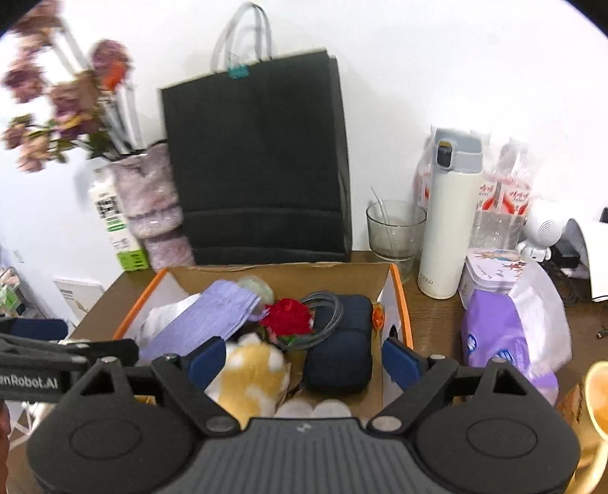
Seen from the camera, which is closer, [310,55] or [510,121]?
[310,55]

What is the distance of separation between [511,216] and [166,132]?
535 millimetres

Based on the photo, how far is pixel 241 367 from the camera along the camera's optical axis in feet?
0.815

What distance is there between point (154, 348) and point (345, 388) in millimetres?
219

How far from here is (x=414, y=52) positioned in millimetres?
286

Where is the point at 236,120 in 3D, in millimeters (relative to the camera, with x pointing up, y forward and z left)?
(193, 312, 88)

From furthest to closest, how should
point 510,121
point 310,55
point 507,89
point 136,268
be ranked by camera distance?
point 136,268
point 510,121
point 507,89
point 310,55

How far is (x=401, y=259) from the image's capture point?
38.3cm

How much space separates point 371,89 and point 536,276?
1.075 feet

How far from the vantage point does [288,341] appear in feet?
1.010

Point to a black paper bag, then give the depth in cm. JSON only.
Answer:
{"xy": [258, 160], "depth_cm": 33.6}

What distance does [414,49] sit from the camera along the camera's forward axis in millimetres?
283

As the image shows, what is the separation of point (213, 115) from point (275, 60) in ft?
0.357

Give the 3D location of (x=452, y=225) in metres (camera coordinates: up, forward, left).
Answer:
(0.059, 0.309, -0.177)

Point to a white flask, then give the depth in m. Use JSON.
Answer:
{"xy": [448, 220], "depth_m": 0.307}

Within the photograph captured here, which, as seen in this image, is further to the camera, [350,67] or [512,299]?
[350,67]

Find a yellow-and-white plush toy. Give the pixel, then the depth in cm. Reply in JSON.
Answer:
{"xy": [252, 376], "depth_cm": 24.2}

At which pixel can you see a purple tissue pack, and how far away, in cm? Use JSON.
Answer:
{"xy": [498, 334], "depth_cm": 23.0}

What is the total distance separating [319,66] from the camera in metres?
0.244

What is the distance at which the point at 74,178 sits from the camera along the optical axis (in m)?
0.535

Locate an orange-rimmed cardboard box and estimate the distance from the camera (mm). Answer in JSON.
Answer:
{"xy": [402, 304], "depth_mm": 281}

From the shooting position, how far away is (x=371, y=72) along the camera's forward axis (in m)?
0.323

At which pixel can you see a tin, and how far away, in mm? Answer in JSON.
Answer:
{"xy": [490, 274], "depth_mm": 309}
